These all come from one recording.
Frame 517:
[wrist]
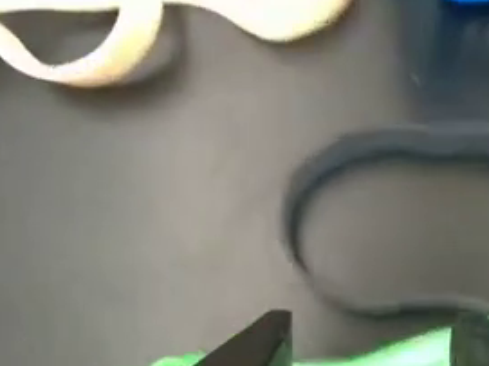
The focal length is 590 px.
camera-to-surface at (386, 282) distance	150 millimeters.
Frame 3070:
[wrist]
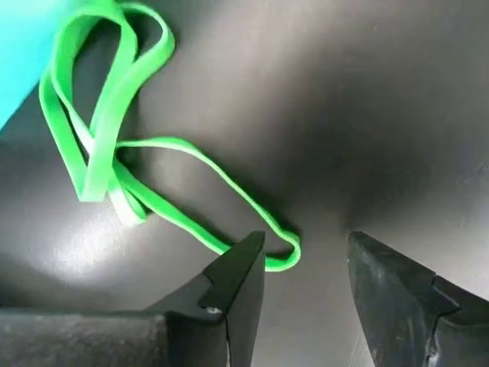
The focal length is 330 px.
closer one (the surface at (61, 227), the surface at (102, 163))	The surface at (102, 163).
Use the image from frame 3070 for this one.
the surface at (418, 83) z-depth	98 millimeters.
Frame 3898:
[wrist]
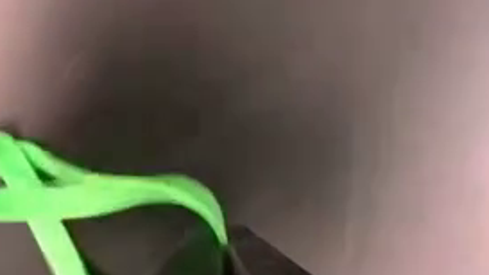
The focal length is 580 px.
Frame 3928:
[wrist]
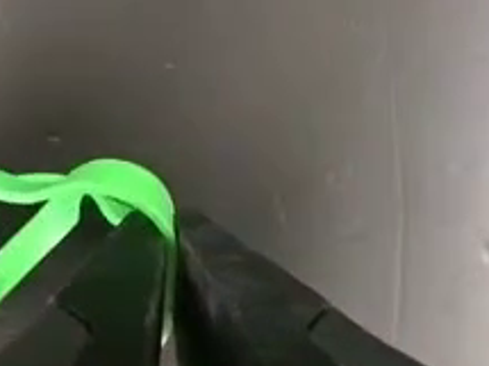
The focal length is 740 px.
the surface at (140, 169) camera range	131 millimeters.
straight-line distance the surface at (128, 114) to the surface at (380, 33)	51 millimeters.
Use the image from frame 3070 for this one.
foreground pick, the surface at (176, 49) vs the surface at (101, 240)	The surface at (176, 49).
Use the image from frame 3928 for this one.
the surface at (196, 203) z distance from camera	138 millimeters.
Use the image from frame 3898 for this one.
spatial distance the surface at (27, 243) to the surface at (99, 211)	18 millimeters.
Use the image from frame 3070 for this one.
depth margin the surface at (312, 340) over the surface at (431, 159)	30 millimeters.
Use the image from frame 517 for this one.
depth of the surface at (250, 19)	176 millimeters.
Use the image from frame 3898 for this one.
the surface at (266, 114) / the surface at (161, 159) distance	23 millimeters.
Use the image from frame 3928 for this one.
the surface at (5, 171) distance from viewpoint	126 millimeters.
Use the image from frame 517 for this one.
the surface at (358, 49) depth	171 millimeters.
